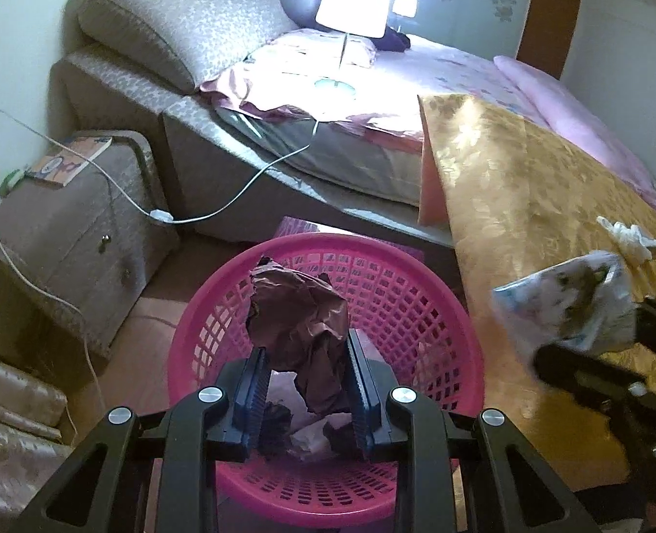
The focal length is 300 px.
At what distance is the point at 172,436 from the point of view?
0.057 meters

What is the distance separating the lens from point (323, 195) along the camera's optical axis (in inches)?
26.60

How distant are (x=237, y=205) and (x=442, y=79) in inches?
34.18

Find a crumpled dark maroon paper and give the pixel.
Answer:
[300,328]

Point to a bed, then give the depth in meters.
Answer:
(354,104), 0.649 meters

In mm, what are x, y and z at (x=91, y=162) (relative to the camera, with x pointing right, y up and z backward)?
(-532, 240, -495)

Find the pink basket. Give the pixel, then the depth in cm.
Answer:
(427, 313), 22.7 cm

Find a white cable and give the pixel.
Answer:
(207,216)

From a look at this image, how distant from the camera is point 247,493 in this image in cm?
12.2

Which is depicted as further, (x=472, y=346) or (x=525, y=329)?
(x=472, y=346)

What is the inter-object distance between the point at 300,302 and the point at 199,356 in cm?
12.8

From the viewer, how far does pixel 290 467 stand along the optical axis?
0.217 metres

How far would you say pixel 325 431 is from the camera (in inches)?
9.58

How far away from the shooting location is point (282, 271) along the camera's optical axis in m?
0.106

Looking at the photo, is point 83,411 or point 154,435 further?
point 83,411

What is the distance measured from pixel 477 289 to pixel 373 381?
0.501ft

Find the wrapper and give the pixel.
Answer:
(568, 303)

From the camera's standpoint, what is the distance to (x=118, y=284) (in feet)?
2.084

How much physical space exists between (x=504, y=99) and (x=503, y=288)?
1195 mm

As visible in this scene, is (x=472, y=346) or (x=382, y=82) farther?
(x=382, y=82)

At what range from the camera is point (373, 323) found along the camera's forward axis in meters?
0.271

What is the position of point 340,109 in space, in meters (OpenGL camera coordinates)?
(0.034, 0.366, -0.632)

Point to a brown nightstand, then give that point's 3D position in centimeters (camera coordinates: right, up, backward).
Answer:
[62, 245], at (-53.4, 4.4, -43.0)
